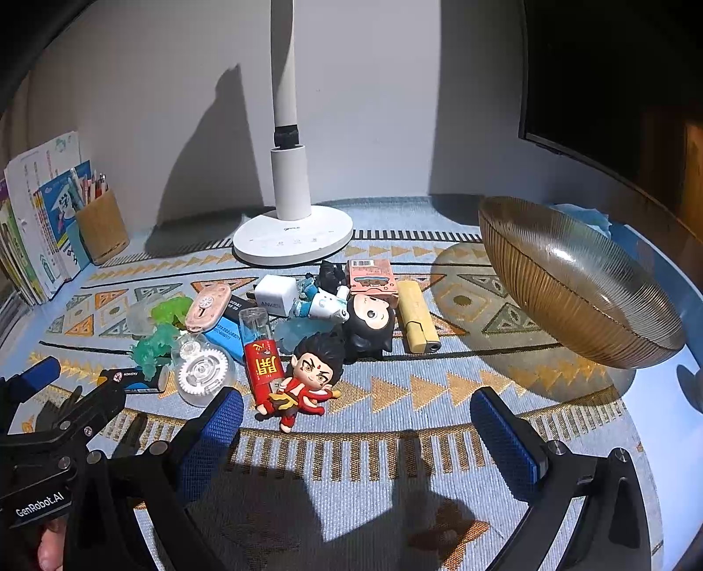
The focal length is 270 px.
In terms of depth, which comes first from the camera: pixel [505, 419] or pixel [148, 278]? pixel [505, 419]
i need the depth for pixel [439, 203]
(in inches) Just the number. 15.8
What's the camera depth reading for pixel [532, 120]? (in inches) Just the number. 8.6
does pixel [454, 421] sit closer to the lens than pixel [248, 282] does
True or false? true
